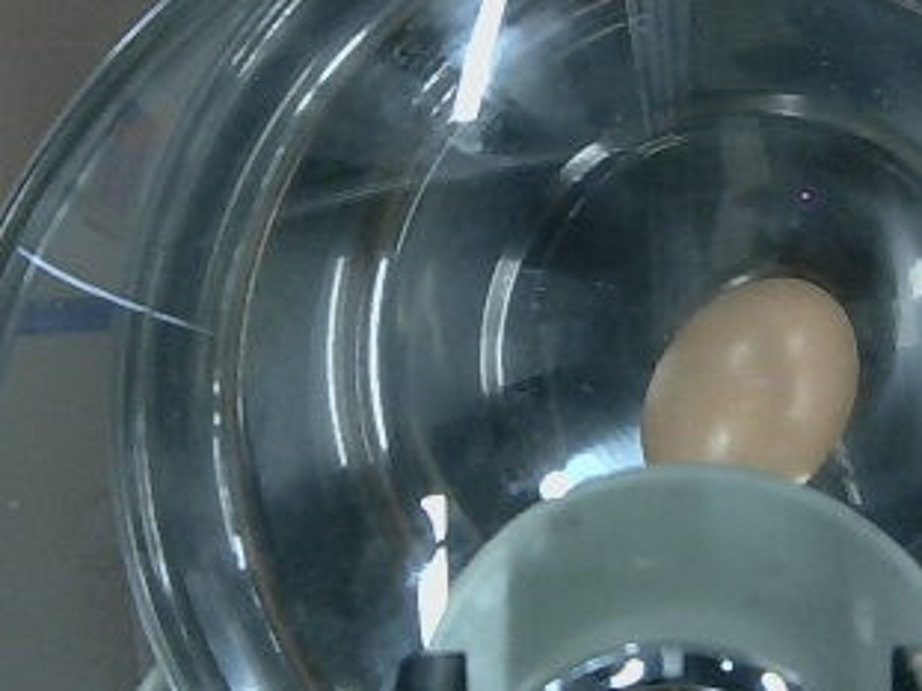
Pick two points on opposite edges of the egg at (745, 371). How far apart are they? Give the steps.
True size ≈ 4.6 cm
Opposite edges: (659, 361), (856, 386)
Size in pixels = √((856 - 659)² + (386 - 361)²) = 199 px
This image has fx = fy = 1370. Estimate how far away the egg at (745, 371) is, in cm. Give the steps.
Depth = focal length · true size / size in pixels = 1370 · 4.6 / 199 = 31.7 cm
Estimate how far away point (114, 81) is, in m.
0.221
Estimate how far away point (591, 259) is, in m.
0.325
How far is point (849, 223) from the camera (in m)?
0.312
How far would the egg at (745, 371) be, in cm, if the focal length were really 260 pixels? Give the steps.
Depth = focal length · true size / size in pixels = 260 · 4.6 / 199 = 6.0 cm
